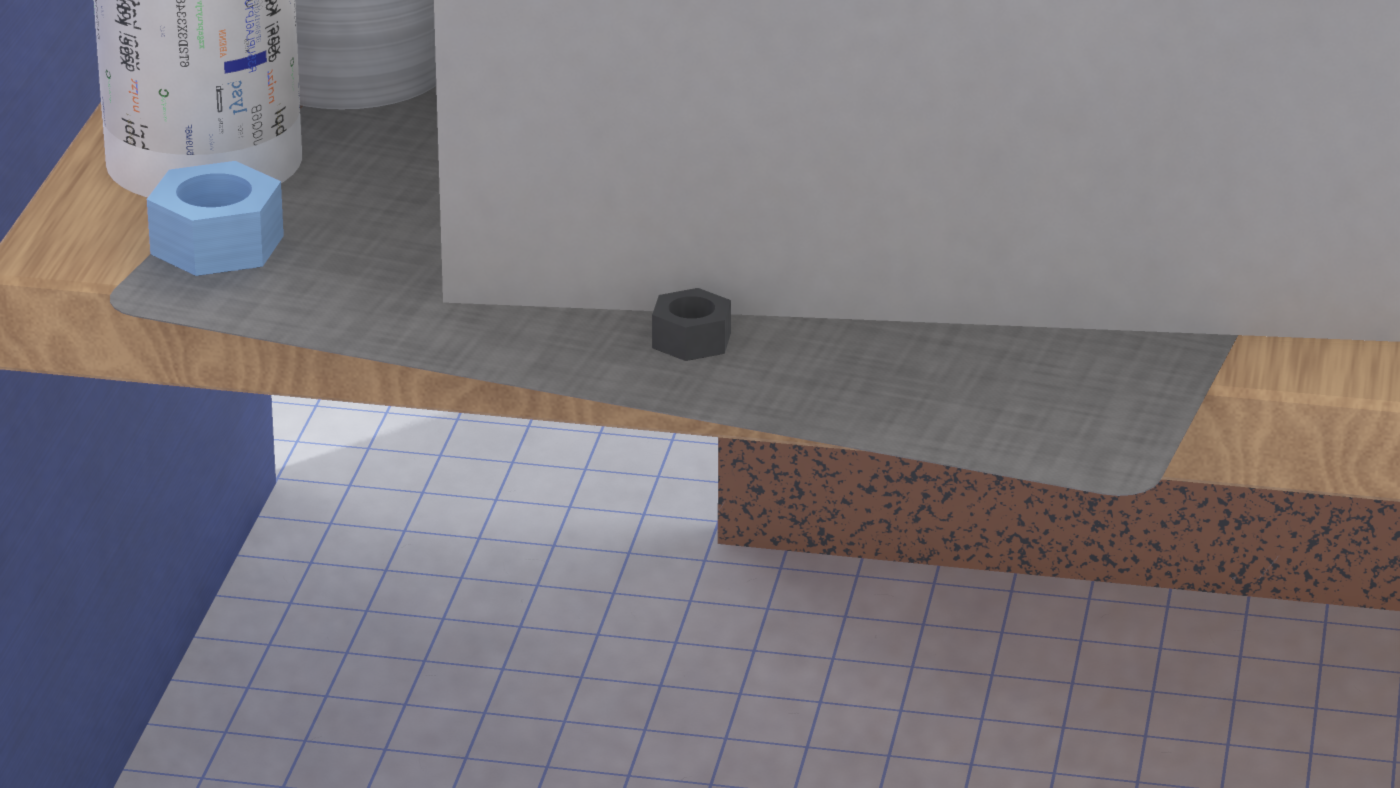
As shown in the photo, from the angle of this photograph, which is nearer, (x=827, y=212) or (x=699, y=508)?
(x=827, y=212)

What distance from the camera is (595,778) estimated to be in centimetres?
237.3

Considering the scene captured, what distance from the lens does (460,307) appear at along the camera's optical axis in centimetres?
115.0

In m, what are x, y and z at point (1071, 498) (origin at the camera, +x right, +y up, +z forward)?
(0.218, -0.061, 2.529)

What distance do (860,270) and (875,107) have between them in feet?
0.157

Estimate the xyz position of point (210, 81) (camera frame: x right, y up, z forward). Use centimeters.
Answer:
(-13.4, 8.6, 118.6)

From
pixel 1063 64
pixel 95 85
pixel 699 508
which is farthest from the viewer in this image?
pixel 699 508

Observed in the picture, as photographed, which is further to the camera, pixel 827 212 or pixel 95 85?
pixel 95 85

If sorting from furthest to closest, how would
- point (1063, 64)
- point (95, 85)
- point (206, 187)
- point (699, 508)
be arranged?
1. point (699, 508)
2. point (95, 85)
3. point (206, 187)
4. point (1063, 64)

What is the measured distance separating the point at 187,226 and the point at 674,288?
133 mm

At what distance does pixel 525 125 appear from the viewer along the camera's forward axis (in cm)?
112.5

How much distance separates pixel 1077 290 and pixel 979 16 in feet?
0.271

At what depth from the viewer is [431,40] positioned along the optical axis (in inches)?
49.47

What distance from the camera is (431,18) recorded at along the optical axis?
49.27 inches

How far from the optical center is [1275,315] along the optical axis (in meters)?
1.134

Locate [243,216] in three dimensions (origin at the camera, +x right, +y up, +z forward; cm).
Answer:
(-12.3, 4.8, 116.1)

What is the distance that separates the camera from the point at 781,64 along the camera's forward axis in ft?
3.643

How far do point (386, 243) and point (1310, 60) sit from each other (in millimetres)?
259

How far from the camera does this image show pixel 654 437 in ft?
8.860

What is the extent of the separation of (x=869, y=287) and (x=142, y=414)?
1.263 metres

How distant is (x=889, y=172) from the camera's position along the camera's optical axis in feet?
3.684

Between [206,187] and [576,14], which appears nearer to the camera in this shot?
[576,14]

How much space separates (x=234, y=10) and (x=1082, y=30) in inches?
9.38
